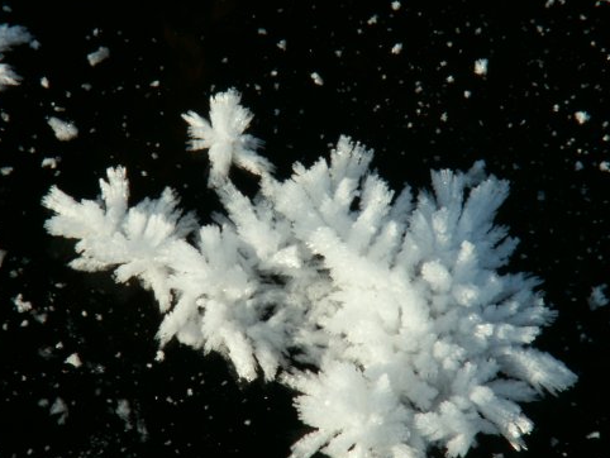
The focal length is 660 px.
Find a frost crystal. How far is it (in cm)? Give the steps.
Position in the image: (337, 295)
Edge pixels: (52, 189), (568, 386)
Size in the image = √((568 − 52)² + (386 − 189)²) = 552 px
True size ≈ 6.0 cm
Depth = focal length × true size ÷ size in the image = 660 × 6.0 ÷ 552 = 7.2 cm
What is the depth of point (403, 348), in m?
0.07
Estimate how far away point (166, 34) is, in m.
0.08
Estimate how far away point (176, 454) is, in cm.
8.1
